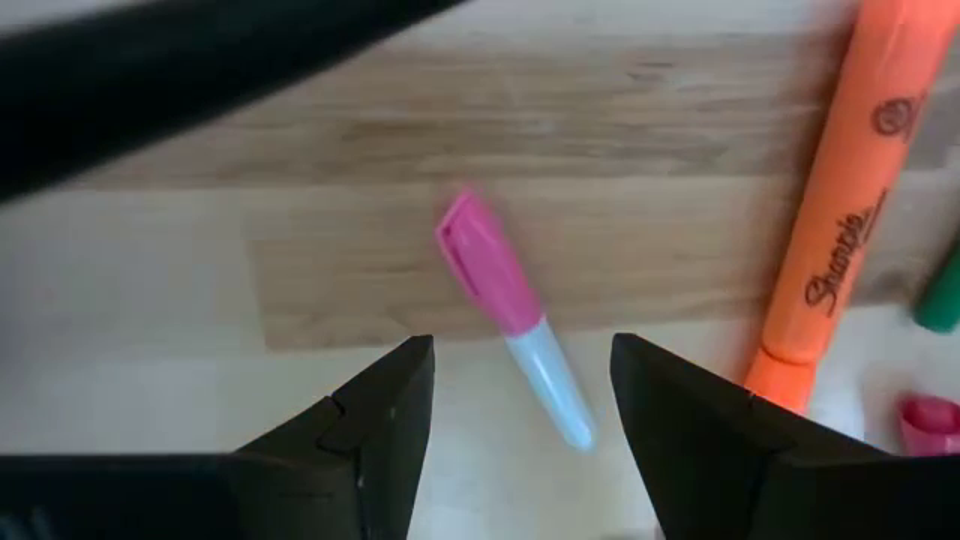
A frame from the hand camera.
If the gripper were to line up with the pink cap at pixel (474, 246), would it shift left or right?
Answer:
That's left.
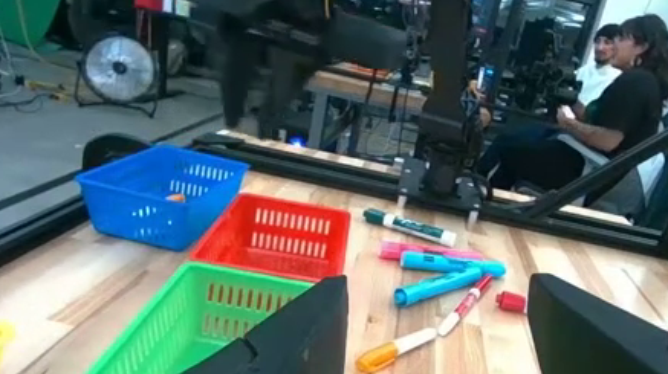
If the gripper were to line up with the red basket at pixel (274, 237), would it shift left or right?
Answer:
That's left.
